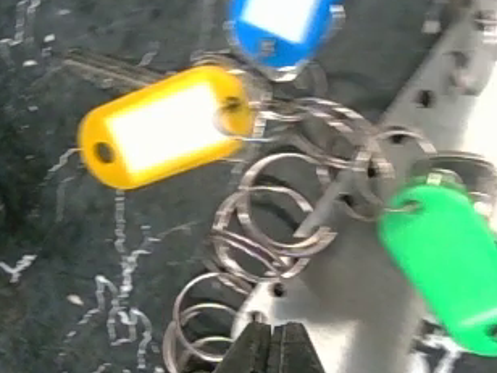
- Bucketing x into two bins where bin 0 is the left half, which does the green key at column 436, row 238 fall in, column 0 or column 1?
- Column 1
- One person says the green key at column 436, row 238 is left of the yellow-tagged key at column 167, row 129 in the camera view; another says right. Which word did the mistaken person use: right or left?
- Left
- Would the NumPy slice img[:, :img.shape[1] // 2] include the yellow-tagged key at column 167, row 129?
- Yes
